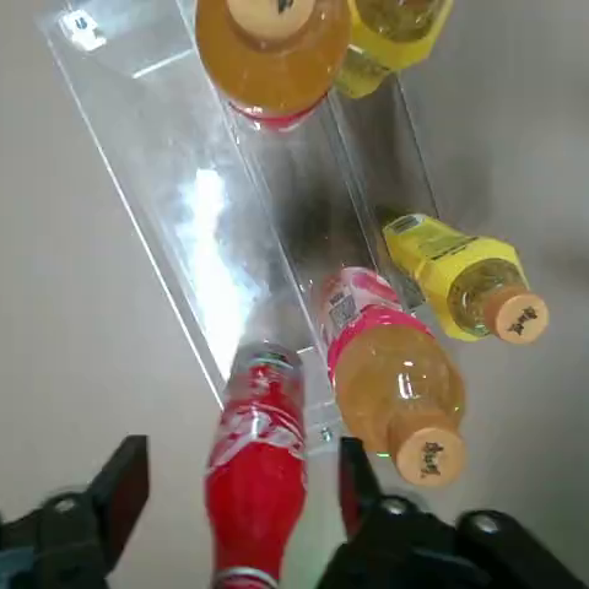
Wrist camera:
To bring the fingertips to the red cola bottle, the gripper must move 2 millimetres to the right, 29 millimetres down and 46 millimetres forward.
